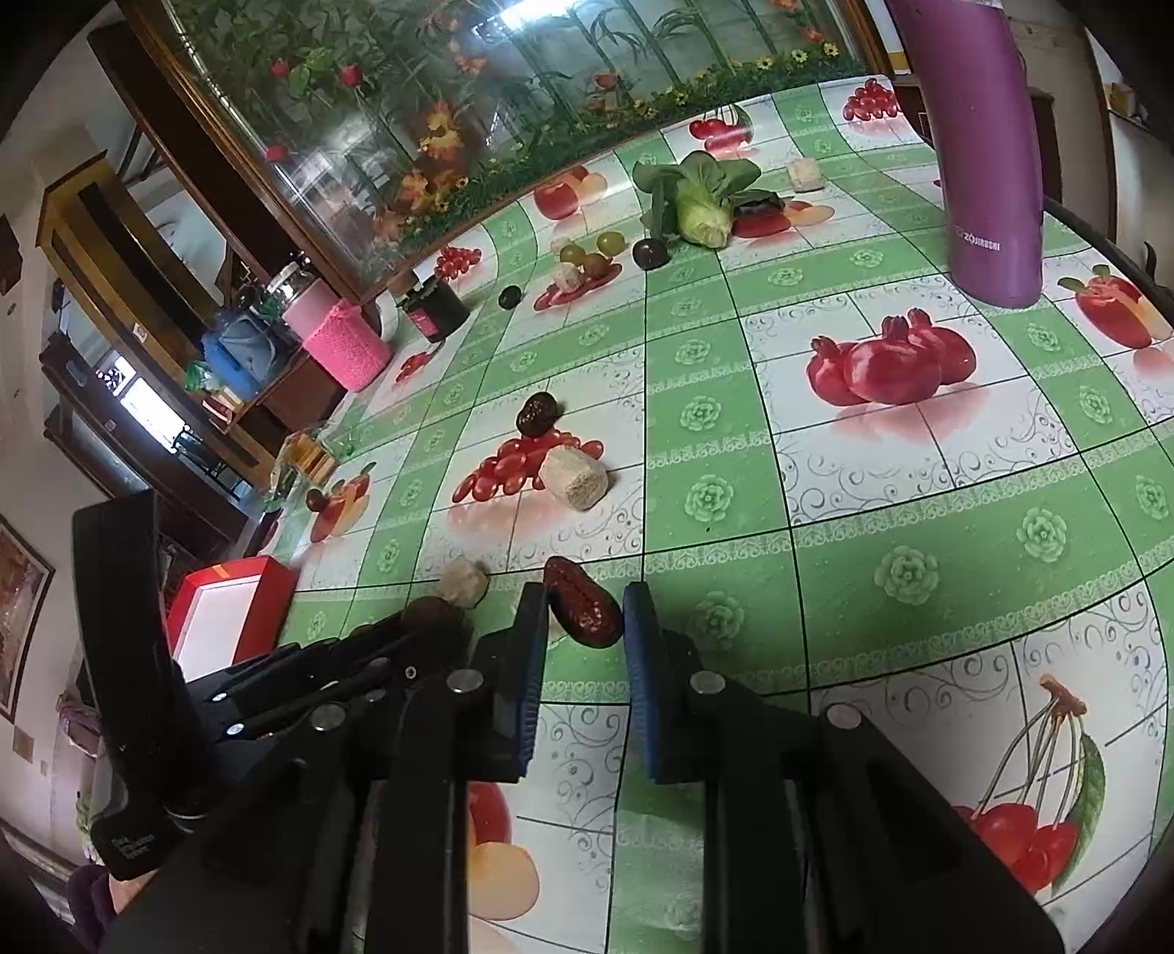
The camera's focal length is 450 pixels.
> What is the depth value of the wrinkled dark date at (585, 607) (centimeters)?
about 12.3 cm
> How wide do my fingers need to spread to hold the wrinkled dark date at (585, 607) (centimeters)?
about 1.6 cm
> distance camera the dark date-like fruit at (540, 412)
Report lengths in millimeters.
about 244 mm
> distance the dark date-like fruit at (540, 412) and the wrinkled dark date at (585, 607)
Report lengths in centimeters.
about 14.4 cm
